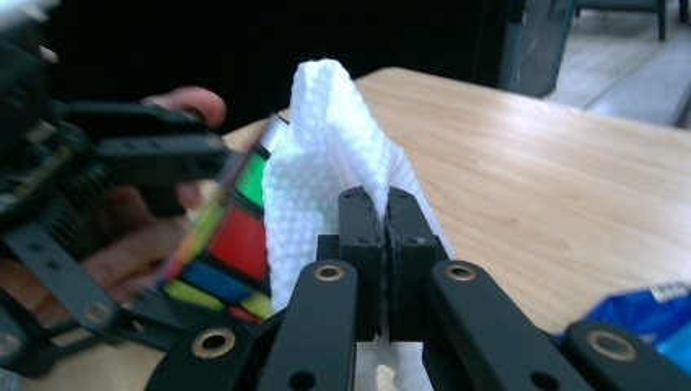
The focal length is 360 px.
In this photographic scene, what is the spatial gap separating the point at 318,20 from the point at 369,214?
1.254 metres

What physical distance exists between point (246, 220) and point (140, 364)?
0.197 m

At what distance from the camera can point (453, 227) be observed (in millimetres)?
304

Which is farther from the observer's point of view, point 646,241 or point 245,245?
point 646,241

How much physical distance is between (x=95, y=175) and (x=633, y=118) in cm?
217.3

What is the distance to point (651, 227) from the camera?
0.278 metres

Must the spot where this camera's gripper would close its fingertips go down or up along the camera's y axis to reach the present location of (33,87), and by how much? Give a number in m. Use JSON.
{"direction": "up", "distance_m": 0.042}

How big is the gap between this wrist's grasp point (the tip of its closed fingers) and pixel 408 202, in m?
0.021

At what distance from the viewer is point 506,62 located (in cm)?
136.9

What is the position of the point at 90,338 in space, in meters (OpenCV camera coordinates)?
(-0.079, 0.044, 0.109)

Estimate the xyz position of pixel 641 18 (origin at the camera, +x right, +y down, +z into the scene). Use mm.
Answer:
(2491, -1482, 2955)

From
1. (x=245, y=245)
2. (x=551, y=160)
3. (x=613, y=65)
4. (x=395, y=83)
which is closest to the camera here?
(x=245, y=245)

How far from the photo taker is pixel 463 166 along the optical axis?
37.3 cm

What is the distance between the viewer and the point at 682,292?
0.616ft

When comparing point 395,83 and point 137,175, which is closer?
point 137,175

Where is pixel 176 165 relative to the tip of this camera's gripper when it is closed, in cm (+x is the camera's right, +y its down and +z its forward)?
(-8.0, -1.9, 3.8)

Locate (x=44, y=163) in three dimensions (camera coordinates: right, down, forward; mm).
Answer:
(-107, -11, 125)

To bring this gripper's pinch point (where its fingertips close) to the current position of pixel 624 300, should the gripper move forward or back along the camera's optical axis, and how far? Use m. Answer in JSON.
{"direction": "forward", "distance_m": 0.078}

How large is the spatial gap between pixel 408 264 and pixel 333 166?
42 millimetres

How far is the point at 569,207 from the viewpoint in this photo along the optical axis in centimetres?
30.6

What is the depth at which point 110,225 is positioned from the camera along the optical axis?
6.64 inches

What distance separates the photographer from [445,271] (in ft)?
0.228

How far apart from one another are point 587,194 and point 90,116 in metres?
0.369

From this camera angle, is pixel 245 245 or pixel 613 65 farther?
pixel 613 65

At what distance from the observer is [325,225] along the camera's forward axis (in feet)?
0.349

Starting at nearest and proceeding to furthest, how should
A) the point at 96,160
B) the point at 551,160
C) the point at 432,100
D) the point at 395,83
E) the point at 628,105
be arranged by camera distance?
the point at 96,160 → the point at 551,160 → the point at 432,100 → the point at 395,83 → the point at 628,105
